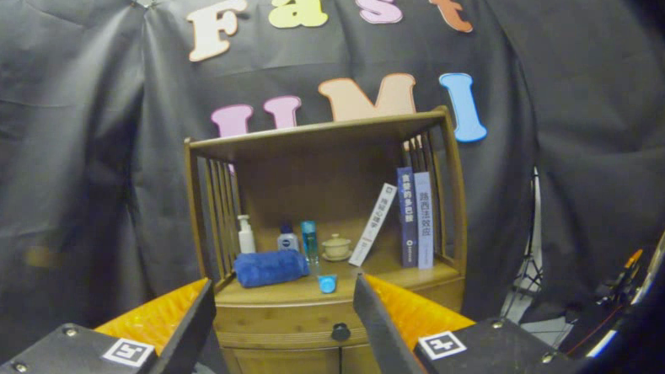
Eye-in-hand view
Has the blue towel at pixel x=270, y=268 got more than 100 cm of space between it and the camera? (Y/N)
N

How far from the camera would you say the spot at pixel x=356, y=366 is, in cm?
50.4 cm

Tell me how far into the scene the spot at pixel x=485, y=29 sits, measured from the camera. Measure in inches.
40.6 in

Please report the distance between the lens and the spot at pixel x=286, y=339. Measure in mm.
490 mm

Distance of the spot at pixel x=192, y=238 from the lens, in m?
0.822 m

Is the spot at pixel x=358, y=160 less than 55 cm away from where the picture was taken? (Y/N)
N

